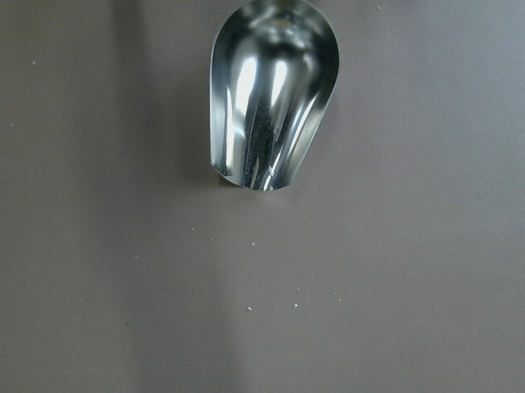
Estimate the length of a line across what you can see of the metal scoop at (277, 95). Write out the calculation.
Actual span ≈ 9.3 cm
Edge pixels: (210, 95), (330, 95)
Span in pixels = 330 − 210 = 120 px
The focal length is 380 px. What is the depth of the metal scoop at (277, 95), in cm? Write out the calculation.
Distance = focal length × actual span / span in pixels = 380 × 9.3 / 120 = 29.5 cm
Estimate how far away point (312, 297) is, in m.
0.326
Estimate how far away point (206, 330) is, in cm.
32.8
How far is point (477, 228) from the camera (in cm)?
32.3
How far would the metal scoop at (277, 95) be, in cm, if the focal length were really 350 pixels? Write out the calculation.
Distance = focal length × actual span / span in pixels = 350 × 9.3 / 120 = 27.1 cm
